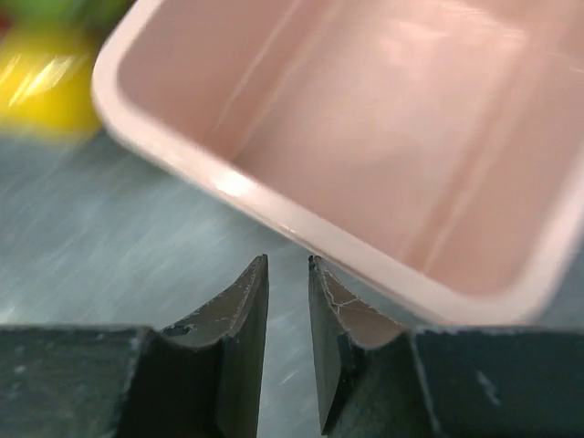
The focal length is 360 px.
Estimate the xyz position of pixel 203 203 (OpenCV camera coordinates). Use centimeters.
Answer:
(-7.2, -1.3, 29.3)

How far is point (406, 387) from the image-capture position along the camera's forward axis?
0.116 ft

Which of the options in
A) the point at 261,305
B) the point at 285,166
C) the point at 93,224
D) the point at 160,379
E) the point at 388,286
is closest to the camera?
the point at 160,379

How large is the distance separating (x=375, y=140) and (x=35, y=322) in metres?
0.307

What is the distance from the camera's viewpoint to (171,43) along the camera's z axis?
0.178 m

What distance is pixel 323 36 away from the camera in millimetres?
297

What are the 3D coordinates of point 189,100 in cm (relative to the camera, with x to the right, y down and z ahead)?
(-6.1, -7.1, 21.2)

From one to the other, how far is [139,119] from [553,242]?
0.178m

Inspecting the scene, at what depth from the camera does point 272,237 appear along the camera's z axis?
0.938ft

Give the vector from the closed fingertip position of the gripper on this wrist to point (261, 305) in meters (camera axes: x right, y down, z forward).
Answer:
(-0.008, 0.009, -0.040)

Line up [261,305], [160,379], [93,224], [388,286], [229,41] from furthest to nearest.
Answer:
1. [93,224]
2. [229,41]
3. [388,286]
4. [261,305]
5. [160,379]

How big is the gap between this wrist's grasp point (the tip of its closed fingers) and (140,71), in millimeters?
113

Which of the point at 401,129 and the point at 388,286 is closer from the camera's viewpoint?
the point at 388,286

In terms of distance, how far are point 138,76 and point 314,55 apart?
170mm

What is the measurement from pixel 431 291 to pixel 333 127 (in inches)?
7.11

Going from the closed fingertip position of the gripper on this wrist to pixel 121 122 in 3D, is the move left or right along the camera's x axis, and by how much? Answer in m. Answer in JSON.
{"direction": "left", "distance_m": 0.072}

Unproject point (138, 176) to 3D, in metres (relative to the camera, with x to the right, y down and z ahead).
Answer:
(-0.130, -0.037, 0.299)

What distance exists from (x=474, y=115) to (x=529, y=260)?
0.590 feet

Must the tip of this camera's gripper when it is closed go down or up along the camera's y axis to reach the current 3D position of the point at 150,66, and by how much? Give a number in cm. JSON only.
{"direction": "up", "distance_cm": 9.2}

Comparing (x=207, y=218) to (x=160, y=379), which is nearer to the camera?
(x=160, y=379)

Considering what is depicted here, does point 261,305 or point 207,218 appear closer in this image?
point 261,305

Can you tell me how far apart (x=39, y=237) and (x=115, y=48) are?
0.690 ft

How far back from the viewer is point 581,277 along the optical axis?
0.271 m

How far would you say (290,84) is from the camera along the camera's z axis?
11.35 inches

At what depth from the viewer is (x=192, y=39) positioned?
0.626 ft

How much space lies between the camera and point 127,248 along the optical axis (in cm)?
28.9

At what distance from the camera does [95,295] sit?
28.3cm
